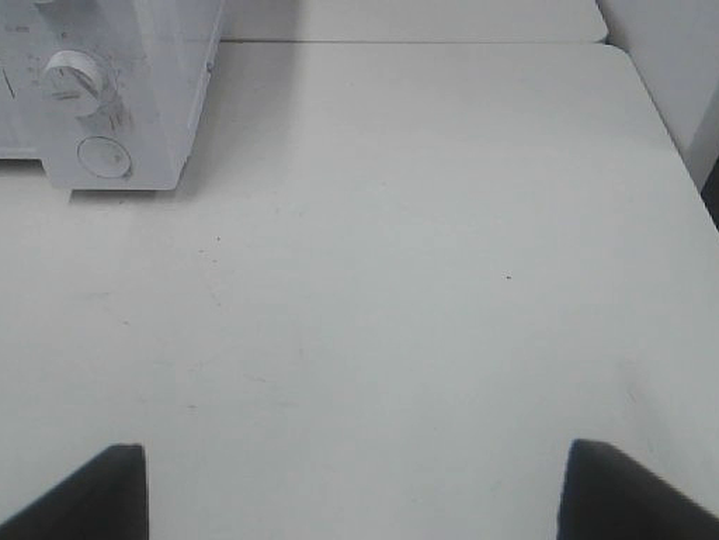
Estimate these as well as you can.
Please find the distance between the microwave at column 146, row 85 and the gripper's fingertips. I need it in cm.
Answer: 40.0
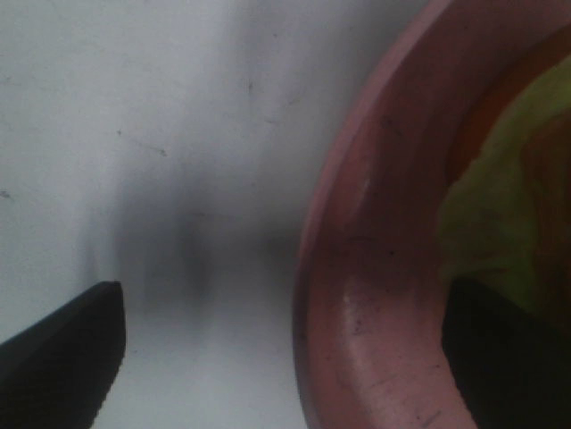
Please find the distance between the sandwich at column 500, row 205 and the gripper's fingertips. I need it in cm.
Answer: 6.1
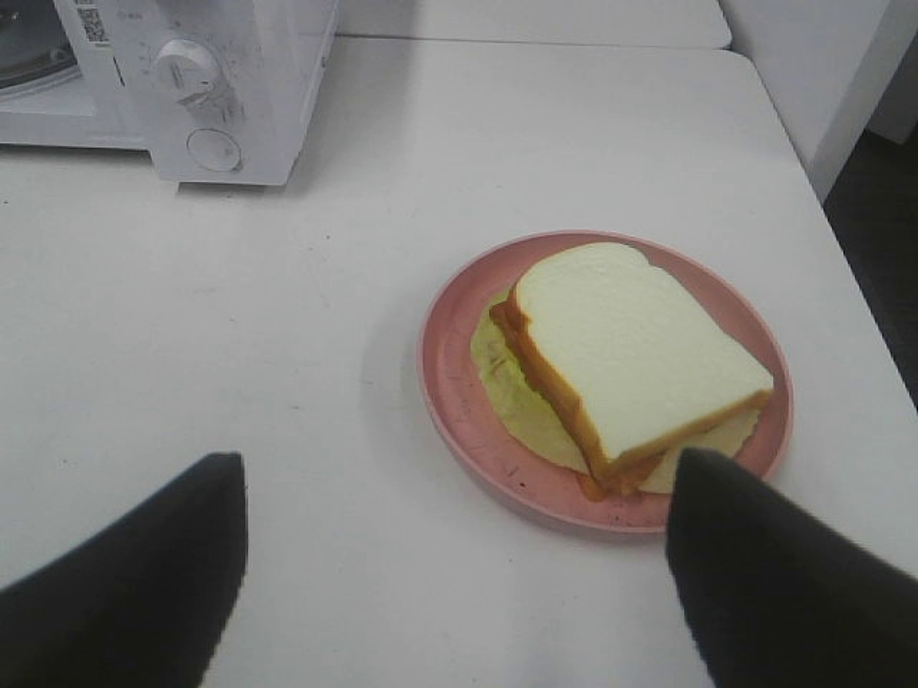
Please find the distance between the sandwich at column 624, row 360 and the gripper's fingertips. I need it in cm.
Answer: 27.2
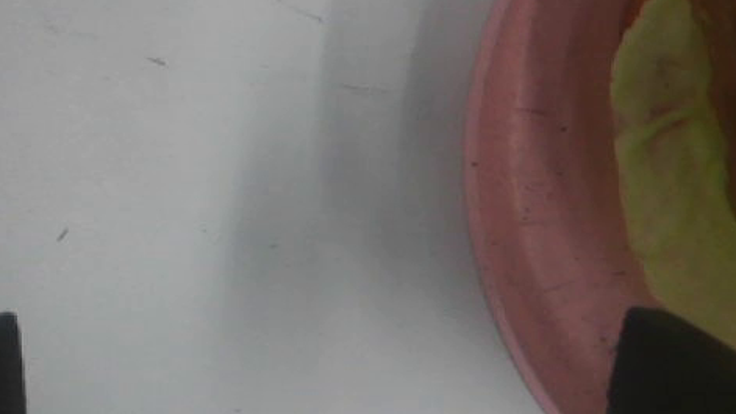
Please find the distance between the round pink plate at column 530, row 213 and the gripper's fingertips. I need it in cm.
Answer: 10.3
